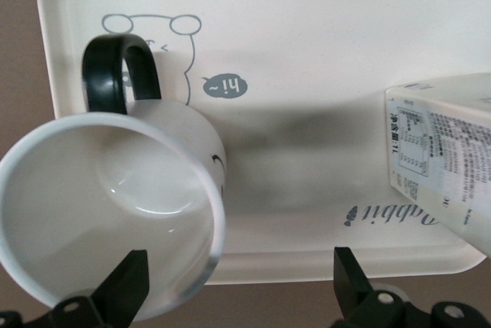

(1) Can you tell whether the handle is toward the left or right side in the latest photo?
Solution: left
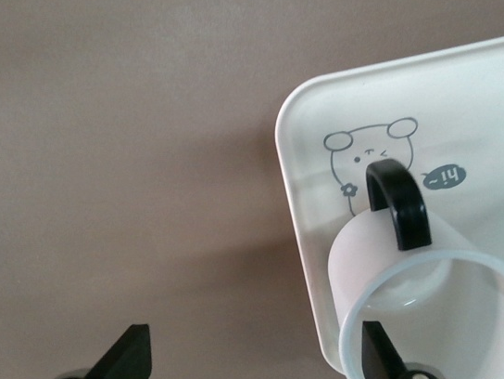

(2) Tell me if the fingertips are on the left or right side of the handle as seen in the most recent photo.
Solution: left
